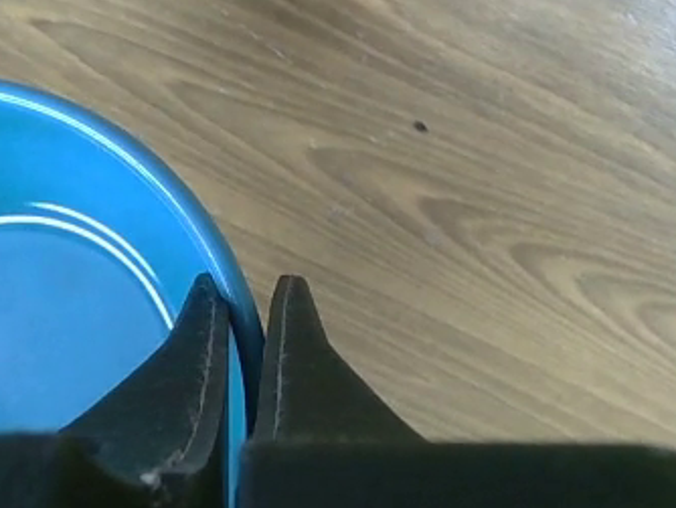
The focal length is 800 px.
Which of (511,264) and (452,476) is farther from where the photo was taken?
(511,264)

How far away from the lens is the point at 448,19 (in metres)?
0.190

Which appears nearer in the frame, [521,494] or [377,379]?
[521,494]

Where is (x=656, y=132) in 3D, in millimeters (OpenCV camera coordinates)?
(78, -30, 197)

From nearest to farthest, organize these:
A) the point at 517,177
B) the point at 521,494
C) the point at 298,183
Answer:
the point at 521,494 < the point at 517,177 < the point at 298,183

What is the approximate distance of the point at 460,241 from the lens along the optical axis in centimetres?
23.9

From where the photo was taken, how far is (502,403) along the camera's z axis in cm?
28.7

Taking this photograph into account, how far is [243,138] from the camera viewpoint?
9.19 inches

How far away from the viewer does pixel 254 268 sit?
274 millimetres

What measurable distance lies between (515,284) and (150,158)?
0.483ft

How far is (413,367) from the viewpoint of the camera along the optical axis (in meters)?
0.287

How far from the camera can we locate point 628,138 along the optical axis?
20.0 centimetres

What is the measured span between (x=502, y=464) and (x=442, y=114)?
0.182m

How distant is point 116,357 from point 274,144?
0.296 feet

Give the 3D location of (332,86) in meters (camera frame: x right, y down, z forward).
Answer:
(-0.001, -0.045, 0.212)

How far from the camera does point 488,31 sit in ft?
0.621

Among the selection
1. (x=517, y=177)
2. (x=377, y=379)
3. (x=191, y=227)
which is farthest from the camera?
(x=377, y=379)

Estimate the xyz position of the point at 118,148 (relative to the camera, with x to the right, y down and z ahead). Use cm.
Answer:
(-3.6, -1.7, 12.6)

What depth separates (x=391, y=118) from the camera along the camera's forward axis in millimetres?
215

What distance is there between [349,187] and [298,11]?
2.28 inches

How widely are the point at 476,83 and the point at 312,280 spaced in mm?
97

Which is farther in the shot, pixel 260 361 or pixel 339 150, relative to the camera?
pixel 339 150

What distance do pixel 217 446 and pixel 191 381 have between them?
0.069 feet
